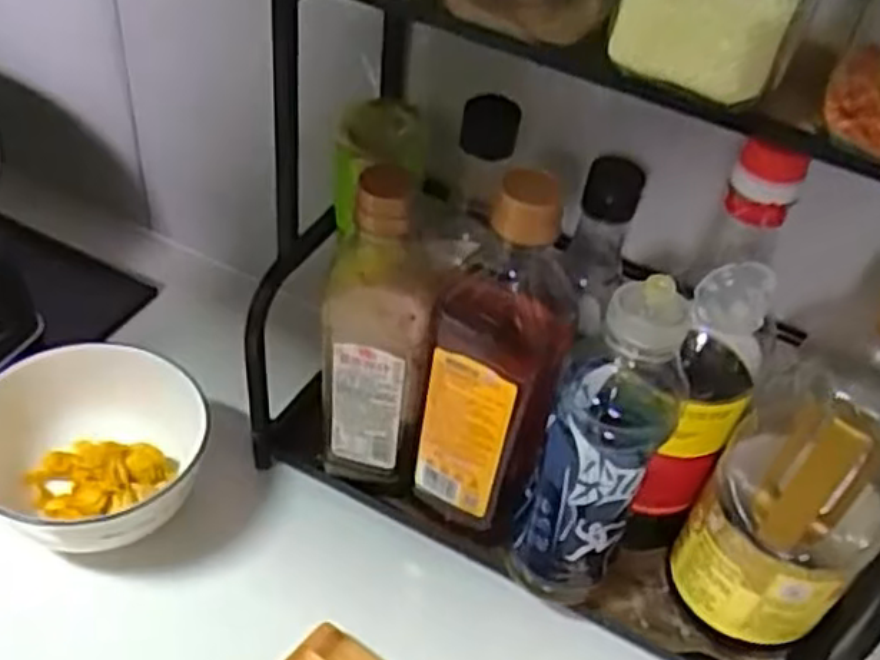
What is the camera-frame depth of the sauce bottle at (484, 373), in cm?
55.7
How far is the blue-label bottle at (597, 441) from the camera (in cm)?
53.4
